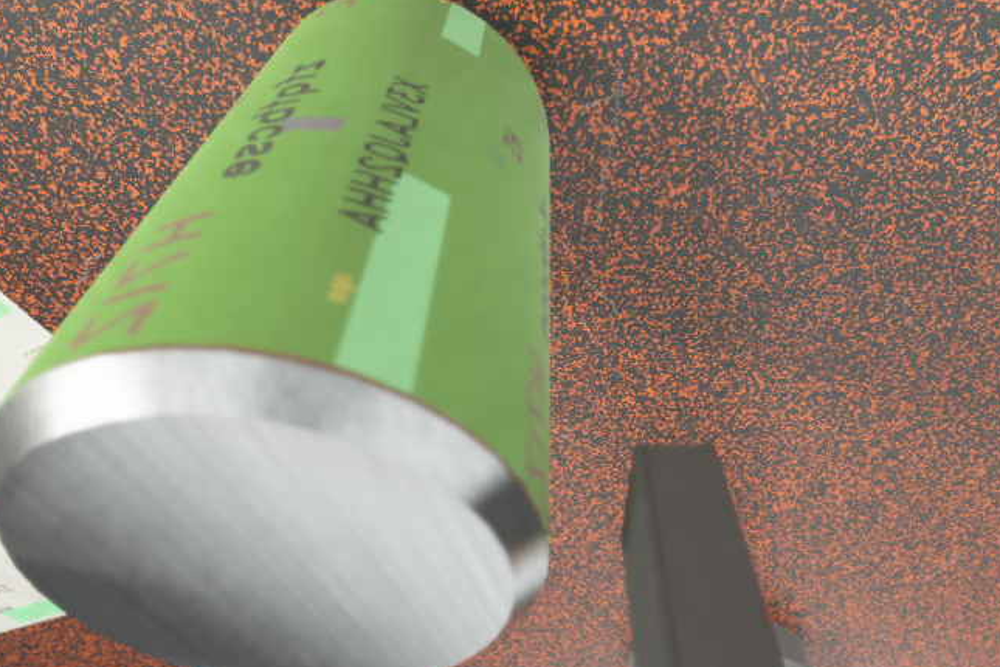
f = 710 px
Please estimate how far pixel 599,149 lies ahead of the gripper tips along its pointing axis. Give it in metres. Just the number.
0.109

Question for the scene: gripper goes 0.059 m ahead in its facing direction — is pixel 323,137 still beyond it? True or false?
False

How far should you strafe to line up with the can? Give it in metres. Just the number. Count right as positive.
0.011

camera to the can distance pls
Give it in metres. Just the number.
0.065

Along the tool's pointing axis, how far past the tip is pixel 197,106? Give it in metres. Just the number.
0.110

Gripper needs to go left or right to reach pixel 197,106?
left

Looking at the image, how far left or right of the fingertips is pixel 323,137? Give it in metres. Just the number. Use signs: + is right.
0.004

